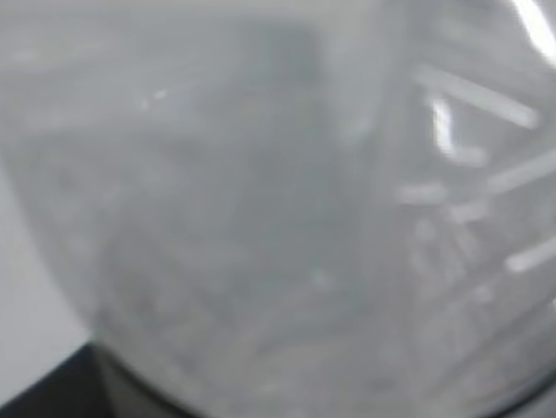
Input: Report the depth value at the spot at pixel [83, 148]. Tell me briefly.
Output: Approximately 0.280 metres.
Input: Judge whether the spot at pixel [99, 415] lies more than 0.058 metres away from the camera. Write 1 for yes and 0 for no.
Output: 1
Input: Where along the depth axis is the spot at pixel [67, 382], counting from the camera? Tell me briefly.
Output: The spot at pixel [67, 382] sits about 0.086 metres away.
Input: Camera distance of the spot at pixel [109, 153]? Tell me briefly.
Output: The spot at pixel [109, 153] sits about 0.276 metres away.
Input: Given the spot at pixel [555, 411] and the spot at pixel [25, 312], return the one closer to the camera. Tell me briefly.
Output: Closer: the spot at pixel [555, 411]
